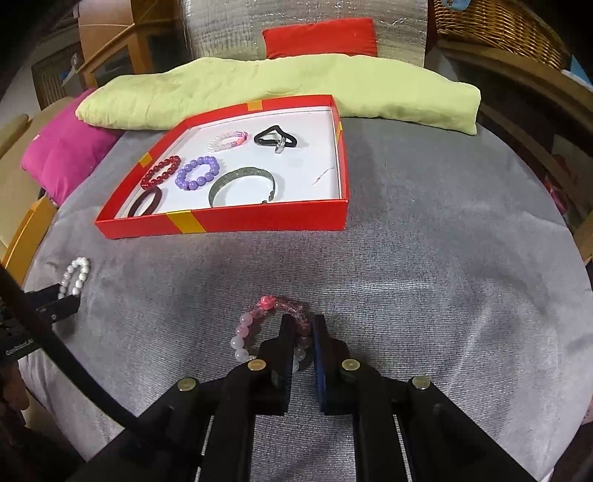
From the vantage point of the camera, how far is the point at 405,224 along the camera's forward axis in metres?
0.169

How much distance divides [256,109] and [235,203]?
0.769 ft

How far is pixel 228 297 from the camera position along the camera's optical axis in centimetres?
14.3

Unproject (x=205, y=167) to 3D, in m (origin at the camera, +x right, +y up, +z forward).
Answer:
(-0.110, 0.108, 0.231)

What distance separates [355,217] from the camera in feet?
0.574

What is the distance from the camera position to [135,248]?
0.588 ft

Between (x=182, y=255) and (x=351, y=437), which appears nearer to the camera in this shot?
(x=351, y=437)

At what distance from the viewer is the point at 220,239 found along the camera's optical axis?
172 millimetres

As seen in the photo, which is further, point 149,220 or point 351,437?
point 149,220

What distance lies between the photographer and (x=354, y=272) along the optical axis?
0.146 meters

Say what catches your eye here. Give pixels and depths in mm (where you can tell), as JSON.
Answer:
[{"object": "metal bangle", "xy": [243, 182]}, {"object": "red box", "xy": [241, 219], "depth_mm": 162}]

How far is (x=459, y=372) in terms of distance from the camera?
0.099 m

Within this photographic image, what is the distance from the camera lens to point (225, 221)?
16.4cm

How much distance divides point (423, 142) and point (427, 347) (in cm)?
28.5

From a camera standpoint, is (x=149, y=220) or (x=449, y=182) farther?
(x=449, y=182)

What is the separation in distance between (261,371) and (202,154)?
0.925 ft

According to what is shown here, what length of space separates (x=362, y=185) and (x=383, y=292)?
0.361ft

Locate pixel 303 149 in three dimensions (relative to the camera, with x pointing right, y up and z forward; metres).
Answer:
(0.003, 0.125, 0.235)
